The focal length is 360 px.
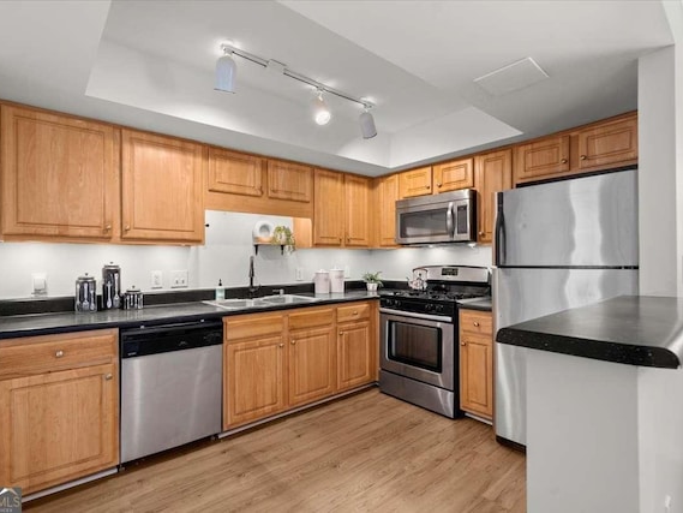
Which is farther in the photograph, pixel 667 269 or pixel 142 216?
pixel 142 216

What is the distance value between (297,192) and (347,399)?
202cm

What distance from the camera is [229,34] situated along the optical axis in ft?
6.93

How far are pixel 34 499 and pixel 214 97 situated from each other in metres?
2.64

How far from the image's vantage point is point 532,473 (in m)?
0.84

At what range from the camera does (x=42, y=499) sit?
1936 millimetres

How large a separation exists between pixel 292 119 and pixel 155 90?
1073 mm

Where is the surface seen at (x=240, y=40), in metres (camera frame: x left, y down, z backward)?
(0.61, -1.30, -2.17)

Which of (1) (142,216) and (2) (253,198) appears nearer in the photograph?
(1) (142,216)

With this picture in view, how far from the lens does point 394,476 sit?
222 centimetres

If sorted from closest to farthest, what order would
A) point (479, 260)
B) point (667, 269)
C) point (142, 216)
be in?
point (667, 269) → point (142, 216) → point (479, 260)

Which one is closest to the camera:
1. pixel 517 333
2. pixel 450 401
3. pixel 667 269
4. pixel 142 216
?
pixel 517 333

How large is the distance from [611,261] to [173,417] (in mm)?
2872

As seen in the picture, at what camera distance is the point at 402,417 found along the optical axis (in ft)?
9.99

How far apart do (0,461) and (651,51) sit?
380 centimetres

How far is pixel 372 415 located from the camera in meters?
3.08

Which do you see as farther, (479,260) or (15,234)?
(479,260)

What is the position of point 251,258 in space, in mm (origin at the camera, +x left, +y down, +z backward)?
(853, 22, -3407)

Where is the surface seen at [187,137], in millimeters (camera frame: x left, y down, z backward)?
(1189, -919, -2770)

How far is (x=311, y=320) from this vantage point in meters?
3.16

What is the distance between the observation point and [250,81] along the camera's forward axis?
2692 mm

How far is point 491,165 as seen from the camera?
10.7 feet

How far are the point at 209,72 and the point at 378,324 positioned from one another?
265cm
